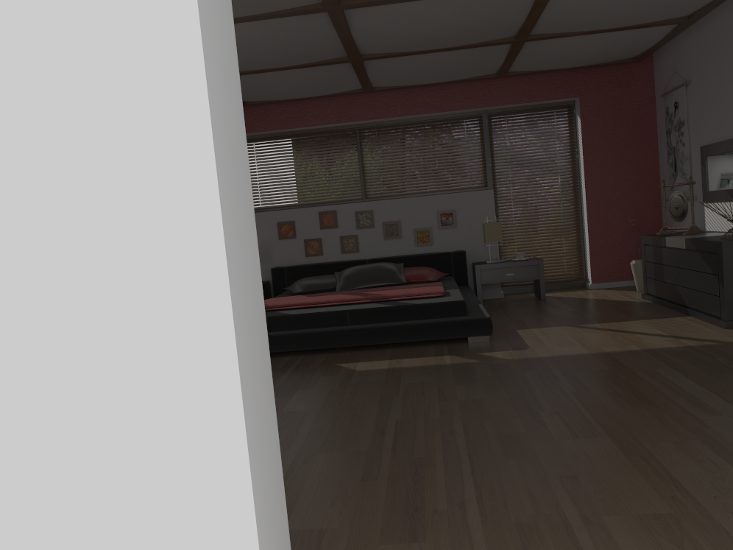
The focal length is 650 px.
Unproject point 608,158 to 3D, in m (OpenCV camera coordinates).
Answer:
(2.64, -1.27, 7.11)

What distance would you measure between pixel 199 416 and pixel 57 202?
1.33ft

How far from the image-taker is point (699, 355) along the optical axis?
3.86 meters

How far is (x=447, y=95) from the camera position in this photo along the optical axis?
283 inches

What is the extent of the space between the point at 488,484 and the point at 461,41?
3972mm

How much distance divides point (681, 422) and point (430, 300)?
8.54 ft

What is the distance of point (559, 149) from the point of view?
24.0ft

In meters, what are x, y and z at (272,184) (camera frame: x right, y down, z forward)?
(-1.10, -1.06, 7.64)

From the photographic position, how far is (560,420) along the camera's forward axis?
2923 mm

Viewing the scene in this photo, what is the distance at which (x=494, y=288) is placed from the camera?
7234mm

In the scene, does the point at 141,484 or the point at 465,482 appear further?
the point at 465,482

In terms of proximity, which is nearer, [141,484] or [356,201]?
[141,484]

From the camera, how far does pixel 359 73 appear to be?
20.2 ft

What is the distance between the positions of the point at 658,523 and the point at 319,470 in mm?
1255

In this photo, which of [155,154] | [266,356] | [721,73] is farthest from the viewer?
[721,73]

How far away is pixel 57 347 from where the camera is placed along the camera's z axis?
1.05 meters

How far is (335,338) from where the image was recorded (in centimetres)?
493

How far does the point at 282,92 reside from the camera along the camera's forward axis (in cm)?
644

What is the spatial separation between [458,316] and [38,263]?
416 centimetres

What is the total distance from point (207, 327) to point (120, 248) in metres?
0.18

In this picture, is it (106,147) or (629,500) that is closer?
(106,147)

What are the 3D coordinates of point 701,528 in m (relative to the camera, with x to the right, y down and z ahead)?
(0.96, 0.73, 1.87)

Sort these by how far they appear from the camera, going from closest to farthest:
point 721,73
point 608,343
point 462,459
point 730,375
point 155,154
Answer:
point 155,154 → point 462,459 → point 730,375 → point 608,343 → point 721,73
